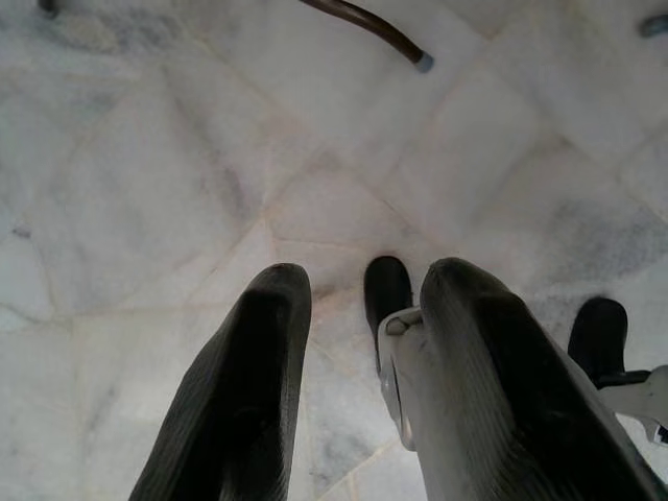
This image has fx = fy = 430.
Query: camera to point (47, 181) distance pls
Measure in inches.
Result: 28.0 in
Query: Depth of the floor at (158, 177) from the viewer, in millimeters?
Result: 696 mm
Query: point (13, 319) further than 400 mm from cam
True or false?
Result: true
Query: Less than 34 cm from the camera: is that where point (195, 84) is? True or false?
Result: false
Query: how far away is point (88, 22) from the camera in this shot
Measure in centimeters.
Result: 71.0 cm
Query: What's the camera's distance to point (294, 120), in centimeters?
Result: 68.1 cm
